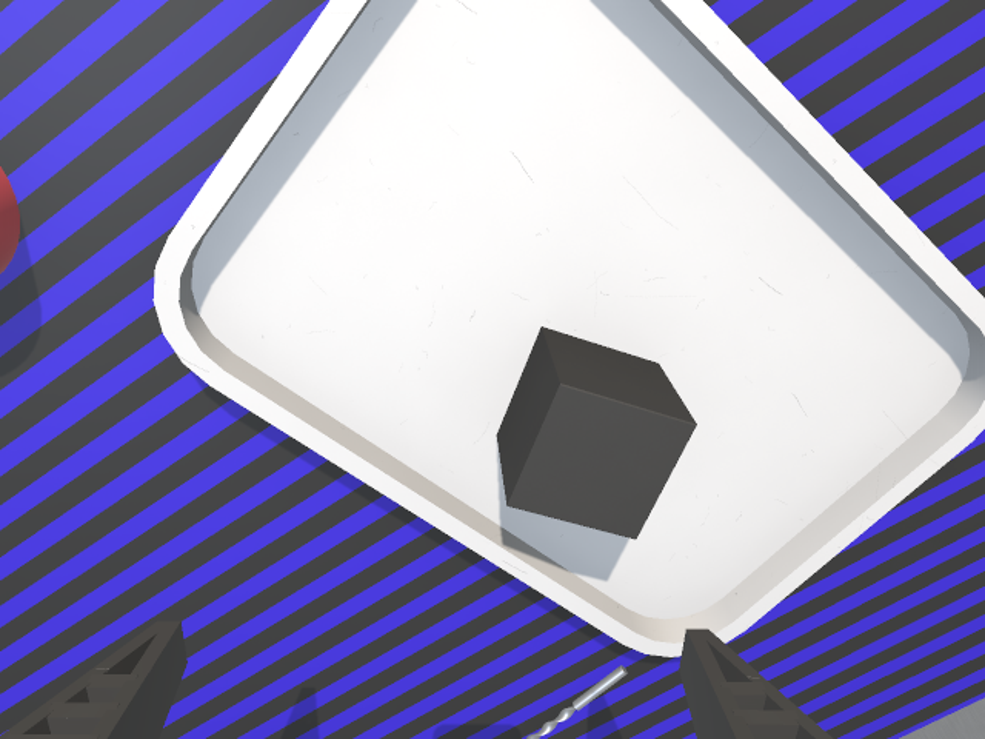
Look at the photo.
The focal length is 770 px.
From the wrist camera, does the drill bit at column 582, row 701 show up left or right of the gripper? Right
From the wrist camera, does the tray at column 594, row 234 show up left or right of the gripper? Right
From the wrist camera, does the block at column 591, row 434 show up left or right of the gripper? Right
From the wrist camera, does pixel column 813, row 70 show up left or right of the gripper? Right
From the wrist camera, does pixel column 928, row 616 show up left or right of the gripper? Right
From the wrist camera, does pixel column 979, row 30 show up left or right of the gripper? Right
